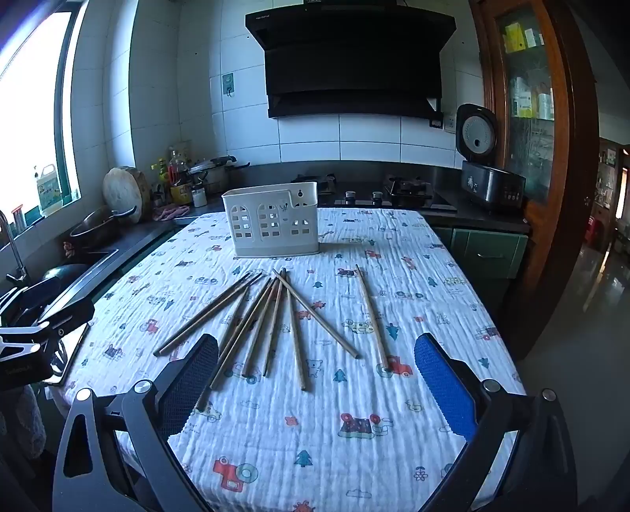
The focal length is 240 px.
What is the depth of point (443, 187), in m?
1.178
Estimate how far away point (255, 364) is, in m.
0.280
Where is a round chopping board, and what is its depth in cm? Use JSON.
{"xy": [125, 187], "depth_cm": 81.1}
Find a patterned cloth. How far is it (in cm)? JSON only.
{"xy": [368, 440], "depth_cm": 18.9}
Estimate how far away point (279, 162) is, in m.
1.273
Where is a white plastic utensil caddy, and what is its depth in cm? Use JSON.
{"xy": [270, 219], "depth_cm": 48.0}
